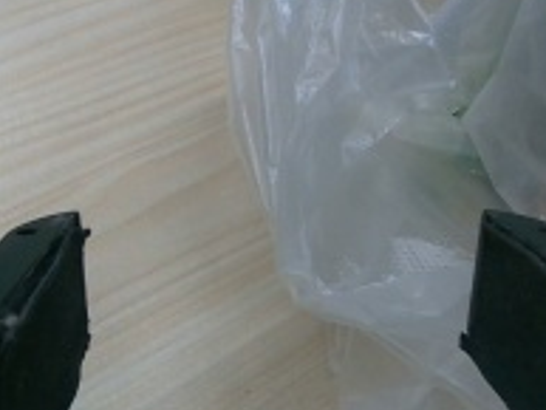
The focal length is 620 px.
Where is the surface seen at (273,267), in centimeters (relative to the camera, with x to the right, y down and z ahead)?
(0.0, 2.0, 19.5)

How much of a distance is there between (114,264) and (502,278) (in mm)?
125

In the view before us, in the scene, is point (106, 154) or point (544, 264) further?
point (106, 154)

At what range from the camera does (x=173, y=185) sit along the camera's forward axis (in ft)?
0.687

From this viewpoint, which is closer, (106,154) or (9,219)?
(9,219)

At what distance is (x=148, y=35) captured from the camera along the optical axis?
0.851ft

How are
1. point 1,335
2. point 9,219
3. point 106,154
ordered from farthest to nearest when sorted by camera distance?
point 106,154
point 9,219
point 1,335

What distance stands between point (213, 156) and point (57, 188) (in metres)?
0.055

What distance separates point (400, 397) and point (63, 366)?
0.108 m

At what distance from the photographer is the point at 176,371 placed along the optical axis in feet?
0.547

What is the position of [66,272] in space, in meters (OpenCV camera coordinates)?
(-0.031, 0.010, 0.089)

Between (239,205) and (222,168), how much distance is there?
0.017 meters

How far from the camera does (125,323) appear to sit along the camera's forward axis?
17.3 centimetres

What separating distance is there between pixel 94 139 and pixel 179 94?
0.041 metres

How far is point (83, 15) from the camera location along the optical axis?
261mm

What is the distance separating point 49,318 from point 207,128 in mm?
155

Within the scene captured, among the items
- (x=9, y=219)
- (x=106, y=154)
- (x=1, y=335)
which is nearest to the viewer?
(x=1, y=335)

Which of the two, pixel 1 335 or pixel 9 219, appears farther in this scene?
pixel 9 219

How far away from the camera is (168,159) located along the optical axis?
8.52 inches

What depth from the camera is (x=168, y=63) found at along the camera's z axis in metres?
0.250

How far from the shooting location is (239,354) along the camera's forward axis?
17.4 cm

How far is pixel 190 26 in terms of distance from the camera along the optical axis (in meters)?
0.268

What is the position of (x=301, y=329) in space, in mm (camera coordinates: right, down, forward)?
(8, 37, 183)
